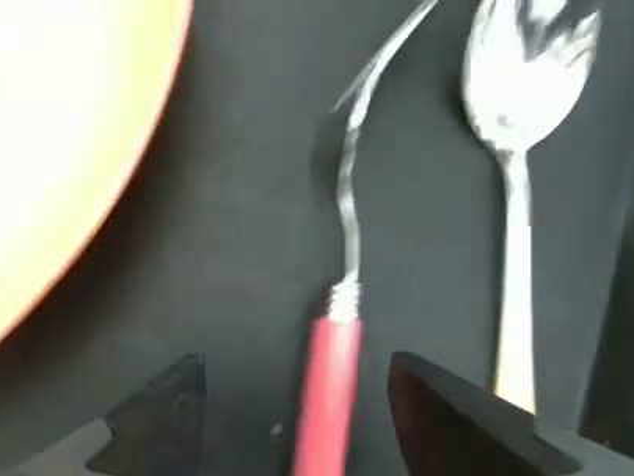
(1) If the spoon at 510,128 were moved farther out on its current side of the gripper, which way would it go in the image, left or right?
Solution: right
(2) Would an arrow drawn from the gripper pointing toward the spoon at 510,128 aim to the right or left?
Solution: right
(3) Measuring distance in pixels from the image's bottom edge, which of the spoon at 510,128 or the fork at 327,391 is closer?
Solution: the fork
